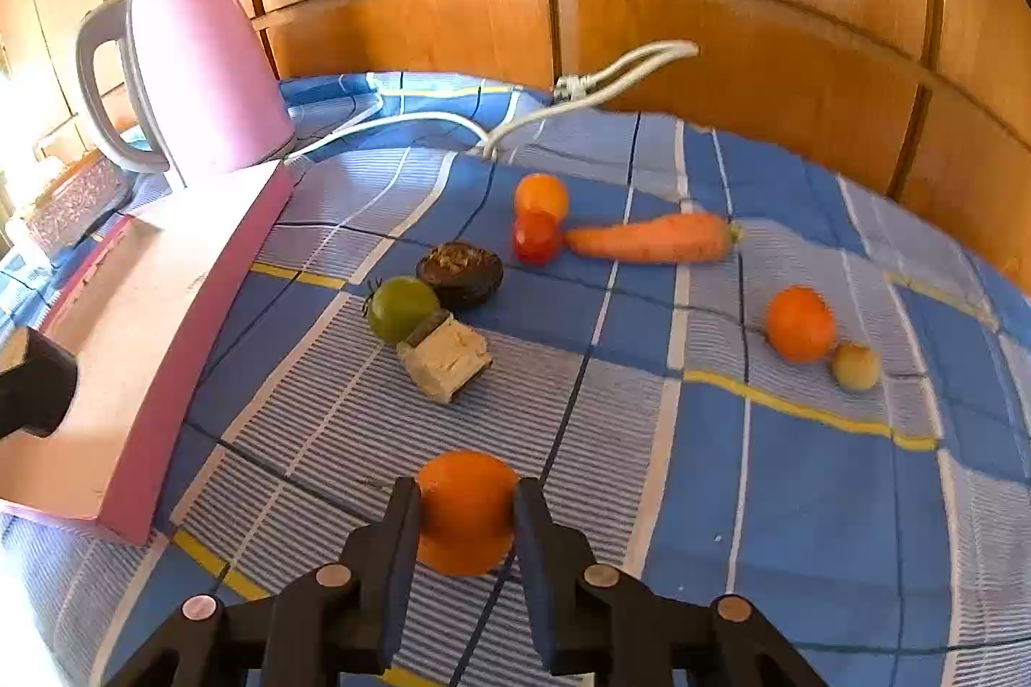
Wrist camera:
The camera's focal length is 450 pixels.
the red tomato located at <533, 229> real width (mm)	26
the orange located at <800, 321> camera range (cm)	16.7
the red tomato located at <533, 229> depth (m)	0.230
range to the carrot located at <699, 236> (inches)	8.5
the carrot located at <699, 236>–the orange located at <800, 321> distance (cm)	7.6
